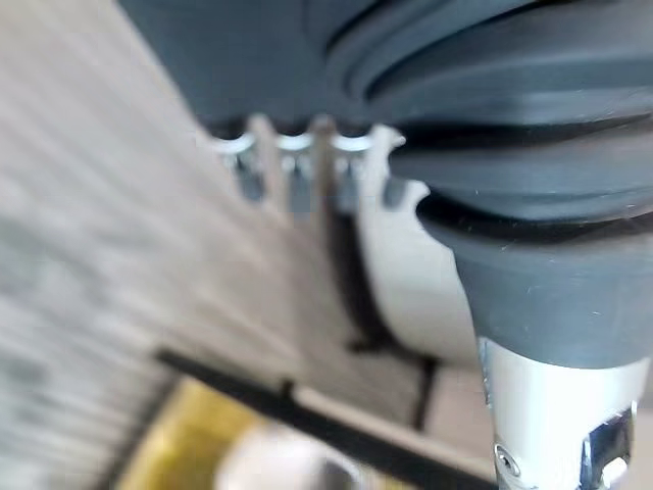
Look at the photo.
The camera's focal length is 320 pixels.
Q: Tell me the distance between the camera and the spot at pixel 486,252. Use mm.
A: 70
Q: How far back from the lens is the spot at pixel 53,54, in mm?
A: 390
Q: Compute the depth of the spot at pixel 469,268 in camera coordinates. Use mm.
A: 81
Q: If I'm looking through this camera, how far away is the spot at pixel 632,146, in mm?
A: 47
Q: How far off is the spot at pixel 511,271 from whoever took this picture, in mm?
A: 70
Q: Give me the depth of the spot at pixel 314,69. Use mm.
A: 71
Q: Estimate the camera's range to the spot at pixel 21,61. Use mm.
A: 369
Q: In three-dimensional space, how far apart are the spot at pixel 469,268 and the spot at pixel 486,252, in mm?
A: 12
